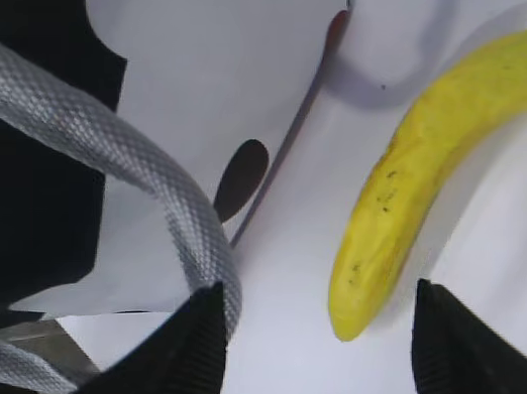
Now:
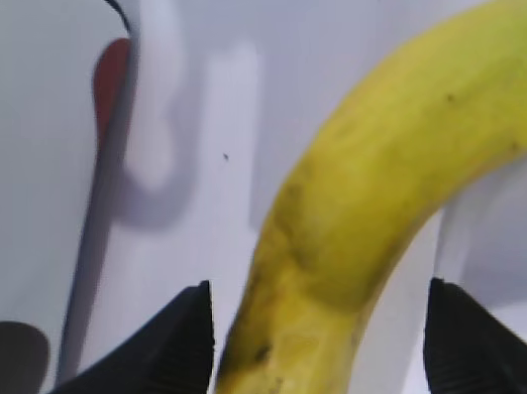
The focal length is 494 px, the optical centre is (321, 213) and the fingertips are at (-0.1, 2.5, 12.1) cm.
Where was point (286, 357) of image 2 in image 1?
[401, 179]
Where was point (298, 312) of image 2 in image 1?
[411, 160]
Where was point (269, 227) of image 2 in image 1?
[405, 120]
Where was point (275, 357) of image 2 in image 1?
[396, 178]
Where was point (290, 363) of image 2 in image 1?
[403, 182]
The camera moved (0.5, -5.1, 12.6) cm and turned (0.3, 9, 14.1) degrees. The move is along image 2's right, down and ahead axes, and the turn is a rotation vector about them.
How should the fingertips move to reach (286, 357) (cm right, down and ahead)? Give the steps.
Match in image 1: (401, 179)
Lens distortion: small
Corrected for the turn = (401, 179) rotated by (-0.3, -9, -14.1) degrees = (313, 173)
Parallax in y = 173 − 357 = -184 px
Pixels from centre = 173 − 213 = -40 px
Depth = (focal length × move down − pixels from centre × move ahead) / parallax = (494 × (-5.1) − (-40) × 12.6) / (-184) = (-2519.4 − (-504)) / (-184) = -2015.4 / (-184) = 11.0 cm
Right of the camera = (x − centre x) × depth / focal length = (286 − 321) × 11.0 / 494 = -0.8 cm
Down from the camera = (y − centre y) × depth / focal length = (357 − 213) × 11.0 / 494 = 3.2 cm
From the fingertips = (right, down, depth) − fingertips = (-0.8, 3.2, 11.0) − (-0.1, 2.5, 12.1) = (-0.7, 0.7, -1.1) cm
Is that point where the fingertips would close? yes
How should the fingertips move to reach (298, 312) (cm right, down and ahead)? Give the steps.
Match in image 1: (411, 160)
Lens distortion: small
Corrected for the turn = (411, 160) rotated by (-0.3, -9, -14.1) degrees = (318, 153)
Parallax in y = 153 − 312 = -159 px
Pixels from centre = 153 − 213 = -60 px
Depth = (focal length × move down − pixels from centre × move ahead) / parallax = (494 × (-5.1) − (-60) × 12.6) / (-159) = (-2519.4 − (-756)) / (-159) = -1763.4 / (-159) = 11.1 cm
Right of the camera = (x − centre x) × depth / focal length = (298 − 321) × 11.1 / 494 = -0.5 cm
Down from the camera = (y − centre y) × depth / focal length = (312 − 213) × 11.1 / 494 = 2.2 cm
From the fingertips = (right, down, depth) − fingertips = (-0.5, 2.2, 11.1) − (-0.1, 2.5, 12.1) = (-0.4, -0.3, -1.0) cm
Is that point where the fingertips would close? yes
